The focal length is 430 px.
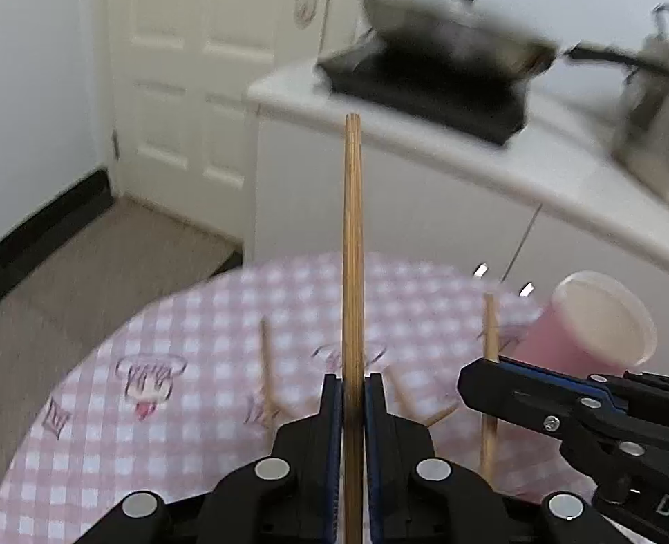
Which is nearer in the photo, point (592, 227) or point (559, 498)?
point (559, 498)

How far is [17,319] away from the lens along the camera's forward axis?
1075 millimetres

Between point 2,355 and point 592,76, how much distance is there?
1.683 m

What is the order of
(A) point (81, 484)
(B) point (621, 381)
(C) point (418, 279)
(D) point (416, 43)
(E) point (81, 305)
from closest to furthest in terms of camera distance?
(B) point (621, 381) < (A) point (81, 484) < (C) point (418, 279) < (D) point (416, 43) < (E) point (81, 305)

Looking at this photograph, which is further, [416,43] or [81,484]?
[416,43]

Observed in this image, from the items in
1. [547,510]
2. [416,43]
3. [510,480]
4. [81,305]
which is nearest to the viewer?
[547,510]

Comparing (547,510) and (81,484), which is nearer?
(547,510)

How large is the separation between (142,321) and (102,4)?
4.408 feet

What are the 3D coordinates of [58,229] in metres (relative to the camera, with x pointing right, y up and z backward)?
(-1.041, 0.162, -1.365)

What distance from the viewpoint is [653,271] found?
16.38 inches

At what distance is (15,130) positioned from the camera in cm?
106.4

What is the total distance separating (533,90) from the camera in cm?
78.2

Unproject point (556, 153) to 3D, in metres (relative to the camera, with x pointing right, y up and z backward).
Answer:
(0.310, 0.169, -0.529)

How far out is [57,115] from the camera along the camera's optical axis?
1202 millimetres

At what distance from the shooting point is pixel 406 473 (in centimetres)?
7.9

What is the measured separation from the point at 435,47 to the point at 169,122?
1028 mm

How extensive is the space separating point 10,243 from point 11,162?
11.34 inches

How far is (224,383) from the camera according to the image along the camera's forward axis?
0.951 ft

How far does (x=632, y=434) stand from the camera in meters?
0.082

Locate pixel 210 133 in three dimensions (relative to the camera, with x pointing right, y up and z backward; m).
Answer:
(-0.380, 0.423, -1.221)

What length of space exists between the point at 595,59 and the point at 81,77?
5.032ft

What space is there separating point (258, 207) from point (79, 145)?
1190mm

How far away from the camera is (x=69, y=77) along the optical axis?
3.840ft
